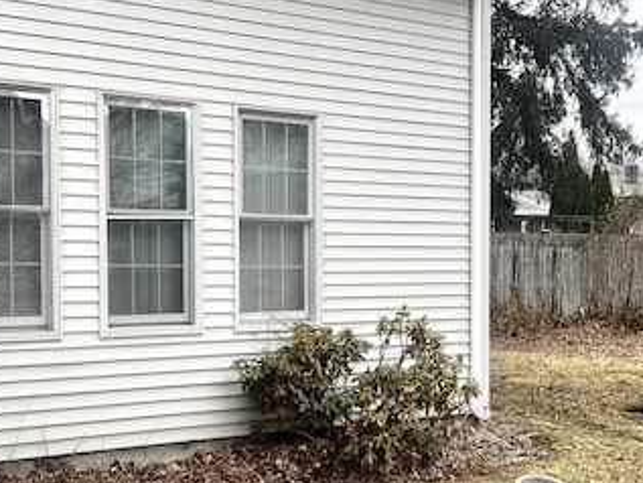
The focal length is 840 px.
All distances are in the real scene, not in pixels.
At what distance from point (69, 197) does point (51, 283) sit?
21.9 inches

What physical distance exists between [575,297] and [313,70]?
9650 mm

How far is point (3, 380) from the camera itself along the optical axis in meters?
5.01

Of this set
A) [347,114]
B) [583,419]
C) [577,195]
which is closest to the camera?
[347,114]

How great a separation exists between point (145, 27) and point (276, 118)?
1178mm

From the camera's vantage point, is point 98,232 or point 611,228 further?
point 611,228

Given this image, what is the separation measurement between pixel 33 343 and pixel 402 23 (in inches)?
149

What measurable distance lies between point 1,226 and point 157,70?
1.48 meters

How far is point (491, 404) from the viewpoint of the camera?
26.5 feet

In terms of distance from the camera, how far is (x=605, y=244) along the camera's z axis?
48.2ft

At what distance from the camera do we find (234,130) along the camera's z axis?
19.6 ft

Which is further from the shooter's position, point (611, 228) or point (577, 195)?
point (577, 195)

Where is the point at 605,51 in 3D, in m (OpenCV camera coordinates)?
(4.93, -3.30, 15.16)

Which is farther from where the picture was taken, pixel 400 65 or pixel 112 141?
pixel 400 65

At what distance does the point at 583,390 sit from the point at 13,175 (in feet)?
21.5

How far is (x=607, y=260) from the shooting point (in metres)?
14.6

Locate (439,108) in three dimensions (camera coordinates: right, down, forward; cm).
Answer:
(96, -109, 703)

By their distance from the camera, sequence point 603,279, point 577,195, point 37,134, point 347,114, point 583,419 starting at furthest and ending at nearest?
point 577,195 > point 603,279 > point 583,419 > point 347,114 > point 37,134

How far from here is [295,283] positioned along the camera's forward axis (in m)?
6.33

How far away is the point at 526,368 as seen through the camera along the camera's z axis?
421 inches

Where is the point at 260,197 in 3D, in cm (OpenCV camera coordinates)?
(-45, -32, 616)

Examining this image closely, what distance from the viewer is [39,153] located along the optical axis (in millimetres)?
5225

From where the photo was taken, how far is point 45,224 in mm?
5244
